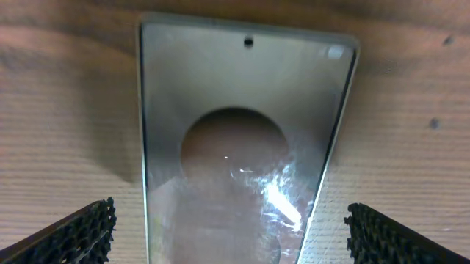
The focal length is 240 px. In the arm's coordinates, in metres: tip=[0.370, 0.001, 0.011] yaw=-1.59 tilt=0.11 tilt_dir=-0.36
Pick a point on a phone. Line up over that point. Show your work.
Phone: at (245, 83)
Going straight down, the gripper lands at: (233, 186)
Error right in the picture ≈ 0.005 m
Error up in the picture ≈ 0.049 m
Picture right, in the arm's axes = (cos(yaw), sin(yaw)) = (cos(-1.59), sin(-1.59)) = (-0.019, -1.000)
Picture up, in the arm's axes = (-sin(yaw), cos(yaw)) = (1.000, -0.019)
Move = error right × picture right + error up × picture up = 0.005 × (-0.019, -1.000) + 0.049 × (1.000, -0.019) = (0.049, -0.006) m
Target = tip + move = (0.370, 0.001) + (0.049, -0.006) = (0.419, -0.005) m
Distance to move = √(0.049² + (-0.006)²) = 0.049 m
Lined up before the move (within 0.02 m)? 0.049 ≥ 0.02, so no
